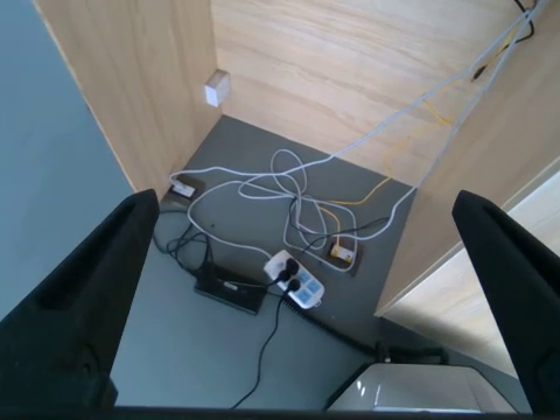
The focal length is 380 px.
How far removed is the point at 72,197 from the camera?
1096mm

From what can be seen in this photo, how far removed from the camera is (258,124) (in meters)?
1.218

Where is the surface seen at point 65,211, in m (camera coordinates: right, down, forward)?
(-0.584, 0.005, 1.073)

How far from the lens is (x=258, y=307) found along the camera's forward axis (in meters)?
0.981

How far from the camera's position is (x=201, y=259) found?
1.036m

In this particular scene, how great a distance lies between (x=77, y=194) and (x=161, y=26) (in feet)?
1.773

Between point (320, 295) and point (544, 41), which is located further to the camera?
point (320, 295)

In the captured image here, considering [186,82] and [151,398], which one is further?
[186,82]

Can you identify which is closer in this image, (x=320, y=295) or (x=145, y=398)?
(x=145, y=398)

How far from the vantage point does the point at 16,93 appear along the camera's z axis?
4.082ft

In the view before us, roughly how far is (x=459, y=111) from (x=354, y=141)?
0.294 m

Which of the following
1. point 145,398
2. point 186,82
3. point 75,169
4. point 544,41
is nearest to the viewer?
point 544,41

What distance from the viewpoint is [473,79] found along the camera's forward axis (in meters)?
0.835

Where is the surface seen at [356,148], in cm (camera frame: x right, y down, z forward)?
(22.3, -17.6, 113.2)

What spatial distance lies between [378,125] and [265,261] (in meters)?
0.469

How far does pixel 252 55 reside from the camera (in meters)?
1.029

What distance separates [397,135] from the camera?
3.409 ft

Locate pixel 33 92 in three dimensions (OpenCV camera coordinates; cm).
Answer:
(-78.0, -37.1, 125.0)

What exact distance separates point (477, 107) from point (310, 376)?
0.722 m

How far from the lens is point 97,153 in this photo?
1.163 m

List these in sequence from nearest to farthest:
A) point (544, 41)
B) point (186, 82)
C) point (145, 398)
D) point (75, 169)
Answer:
1. point (544, 41)
2. point (145, 398)
3. point (186, 82)
4. point (75, 169)

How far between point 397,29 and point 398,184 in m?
0.468

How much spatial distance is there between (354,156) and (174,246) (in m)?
0.575
